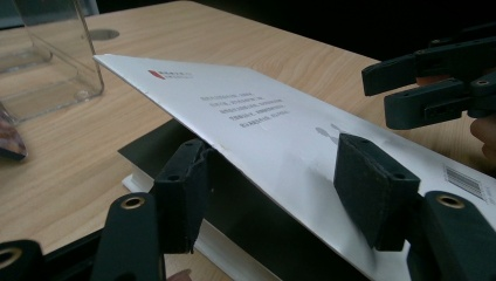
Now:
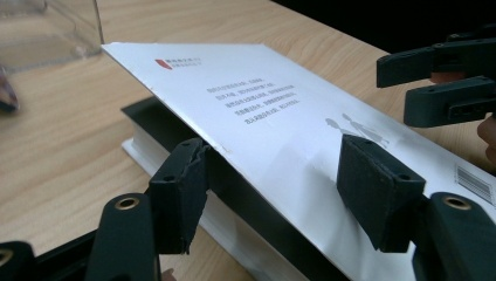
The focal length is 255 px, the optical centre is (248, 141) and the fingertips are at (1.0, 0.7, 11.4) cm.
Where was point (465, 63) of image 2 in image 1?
[447, 67]
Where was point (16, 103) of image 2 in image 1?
[25, 151]
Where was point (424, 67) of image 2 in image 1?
[407, 73]
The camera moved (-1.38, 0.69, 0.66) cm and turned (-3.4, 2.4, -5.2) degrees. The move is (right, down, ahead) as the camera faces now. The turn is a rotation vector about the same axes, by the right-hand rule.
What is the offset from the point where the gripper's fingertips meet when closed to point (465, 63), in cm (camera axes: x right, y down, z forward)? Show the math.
In image 1: (447, 67)
Lens distortion: small
Corrected for the turn = (447, 67) rotated by (3.4, -2.4, 5.2) degrees = (440, 71)
Shift in x = 440 - 465 = -25 px
Pixels from centre = 440 - 248 = 192 px
Depth = (focal length * move right - pixels from centre * move ahead) / shift = (255 * (-1.38) - 192 * 0.66) / (-25) = (-351.9 - 126.72) / (-25) = -478.62 / (-25) = 19.1 cm
Right of the camera ≈ 16.4 cm
Down from the camera ≈ -5.9 cm
Offset = (right, down, depth) - fingertips = (16.4, -5.9, 19.1) - (1.0, 0.7, 11.4) = (15.4, -6.6, 7.7) cm
Would closing now pinch that exact spot? no
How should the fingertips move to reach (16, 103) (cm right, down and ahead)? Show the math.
In image 1: (25, 151)
Lens distortion: small
Corrected for the turn = (25, 151) rotated by (3.4, -2.4, 5.2) degrees = (6, 114)
Shift in y = 114 - 103 = 11 px
Pixels from centre = 114 - 141 = -27 px
Depth = (focal length * move down - pixels from centre * move ahead) / shift = (255 * 0.69 - (-27) * 0.66) / 11 = (175.95 - (-17.82)) / 11 = 193.77 / 11 = 17.6 cm
Right of the camera ≈ -16.2 cm
Down from the camera ≈ -2.6 cm
Offset = (right, down, depth) - fingertips = (-16.2, -2.6, 17.6) - (1.0, 0.7, 11.4) = (-17.2, -3.3, 6.2) cm
Would closing now pinch that exact spot? no
